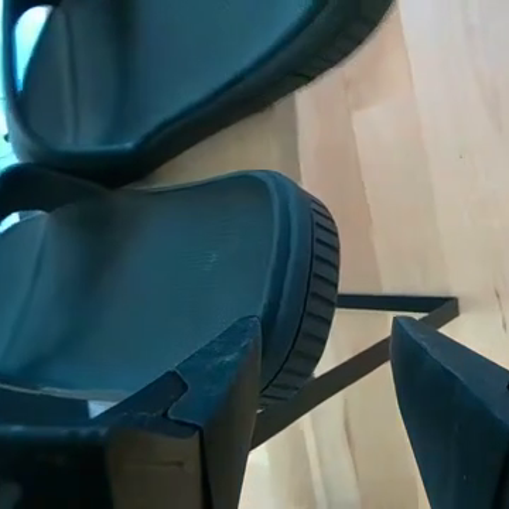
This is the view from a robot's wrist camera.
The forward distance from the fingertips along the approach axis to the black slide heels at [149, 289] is 5 cm.
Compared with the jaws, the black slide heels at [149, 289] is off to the left.
